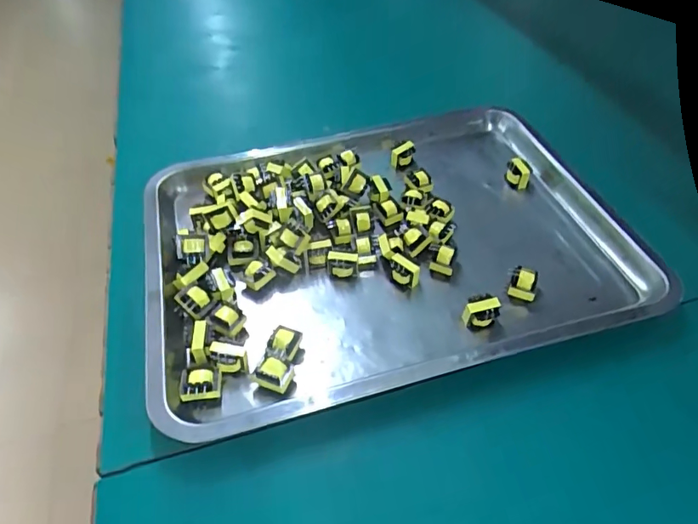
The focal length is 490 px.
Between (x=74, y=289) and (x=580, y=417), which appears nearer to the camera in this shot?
(x=580, y=417)

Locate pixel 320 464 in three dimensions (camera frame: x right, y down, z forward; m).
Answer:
(-0.018, 0.129, 0.312)

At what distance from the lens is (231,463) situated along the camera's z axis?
12.13 inches

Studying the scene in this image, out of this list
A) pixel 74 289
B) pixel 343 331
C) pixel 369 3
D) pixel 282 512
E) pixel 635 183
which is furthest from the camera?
pixel 74 289

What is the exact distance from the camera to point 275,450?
31.2cm

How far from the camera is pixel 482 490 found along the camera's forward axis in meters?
0.320

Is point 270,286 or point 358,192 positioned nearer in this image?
point 270,286

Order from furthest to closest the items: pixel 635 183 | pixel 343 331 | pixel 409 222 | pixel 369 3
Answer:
pixel 635 183, pixel 369 3, pixel 409 222, pixel 343 331

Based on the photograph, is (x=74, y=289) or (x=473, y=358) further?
(x=74, y=289)

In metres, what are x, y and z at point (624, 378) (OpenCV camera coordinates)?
(0.183, 0.078, 0.323)

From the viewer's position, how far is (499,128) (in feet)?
1.649

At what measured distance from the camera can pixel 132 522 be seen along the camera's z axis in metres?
0.290

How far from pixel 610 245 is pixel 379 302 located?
0.656 ft

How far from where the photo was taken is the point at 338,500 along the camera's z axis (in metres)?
0.308

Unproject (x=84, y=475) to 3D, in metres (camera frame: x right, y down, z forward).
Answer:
(-1.022, 0.823, 1.886)

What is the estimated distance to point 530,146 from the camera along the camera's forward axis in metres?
0.473

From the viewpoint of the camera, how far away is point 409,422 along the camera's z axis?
12.44 inches

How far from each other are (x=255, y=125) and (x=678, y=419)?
77.5 centimetres

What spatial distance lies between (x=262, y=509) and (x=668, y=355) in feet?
0.934

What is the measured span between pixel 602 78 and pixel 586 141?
0.125 meters

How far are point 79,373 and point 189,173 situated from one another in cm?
177.7

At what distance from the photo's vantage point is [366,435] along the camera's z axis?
316 millimetres

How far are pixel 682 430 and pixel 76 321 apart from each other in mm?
1963
